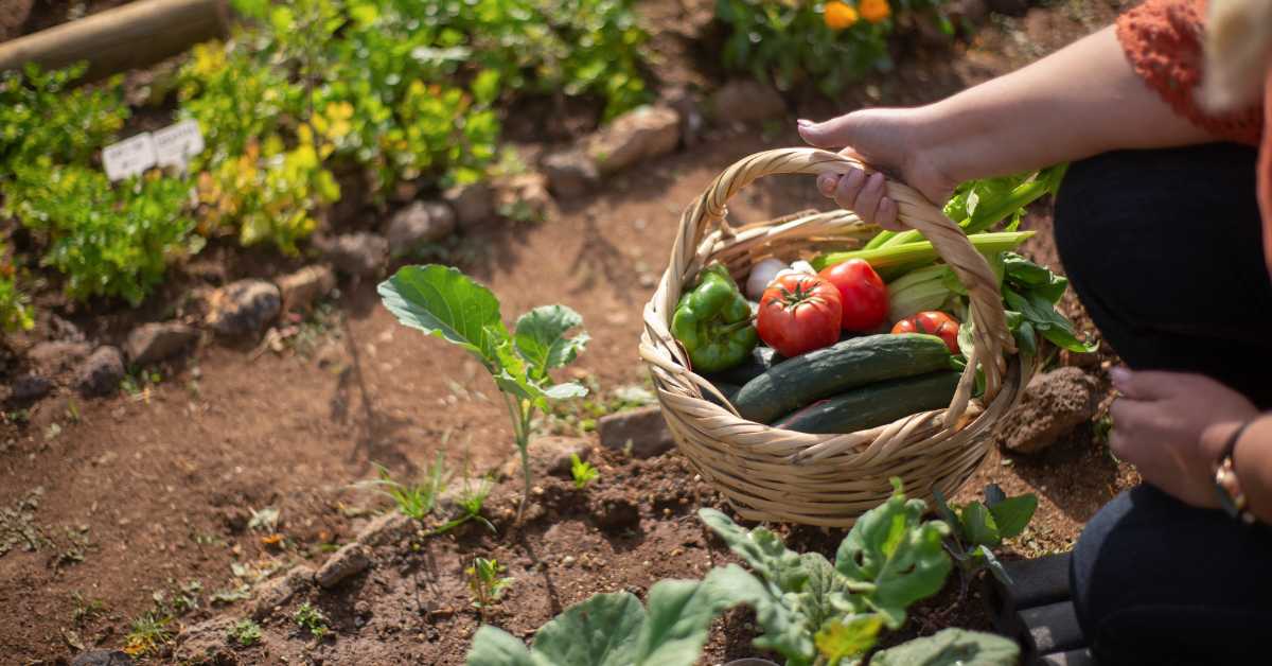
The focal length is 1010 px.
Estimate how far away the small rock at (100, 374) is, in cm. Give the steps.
Endpoints: (101, 346), (101, 397)
Physical size ≈ 16.7 cm
Size in pixels = 397 - 346 = 51 px
Depth = focal length · physical size / size in pixels = 1010 · 16.7 / 51 = 330.7 cm
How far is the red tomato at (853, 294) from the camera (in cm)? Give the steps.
Endpoints: (844, 260), (874, 332)
Physical size ≈ 19.3 cm
Size in pixels = √((874 - 844)² + (332 - 260)²) = 78 px
Depth = focal length · physical size / size in pixels = 1010 · 19.3 / 78 = 249.9 cm
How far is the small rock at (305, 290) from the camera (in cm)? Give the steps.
Endpoints: (282, 297), (335, 276)
Physical size ≈ 20.3 cm
Size in pixels = √((335 - 282)² + (297 - 276)²) = 57 px
Depth = focal length · physical size / size in pixels = 1010 · 20.3 / 57 = 359.7 cm
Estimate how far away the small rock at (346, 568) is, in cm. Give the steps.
Endpoints: (314, 579), (371, 550)
Physical size ≈ 16.2 cm
Size in pixels = √((371 - 314)² + (579 - 550)²) = 64 px
Depth = focal length · physical size / size in pixels = 1010 · 16.2 / 64 = 255.7 cm
